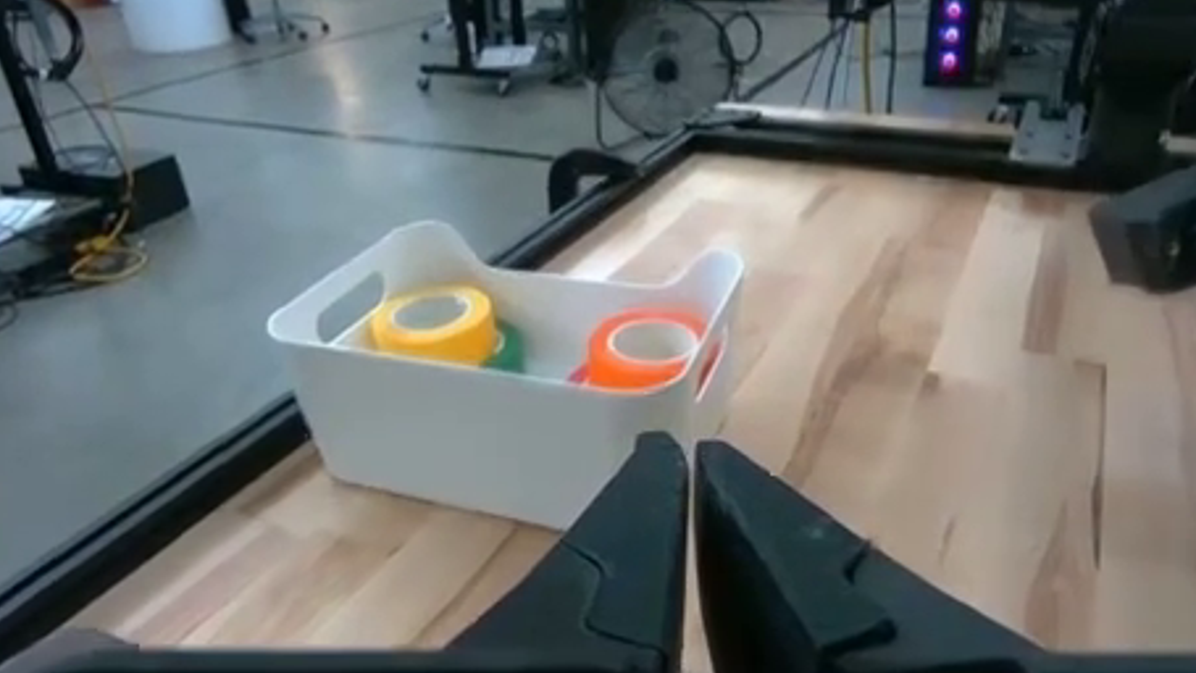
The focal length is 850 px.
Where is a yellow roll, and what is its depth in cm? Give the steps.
Position in the image: (435, 322)
Opposite edges: (371, 324), (495, 324)
Apparent span = 495 - 371 = 124 px
Actual span ~ 6.3 cm
Depth = focal length * actual span / apparent span = 850 * 6.3 / 124 = 43.2 cm
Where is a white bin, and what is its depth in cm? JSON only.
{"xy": [471, 437], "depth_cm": 35.2}
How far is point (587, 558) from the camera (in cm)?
7.2
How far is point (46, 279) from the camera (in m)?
2.70
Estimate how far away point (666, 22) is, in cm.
347.1
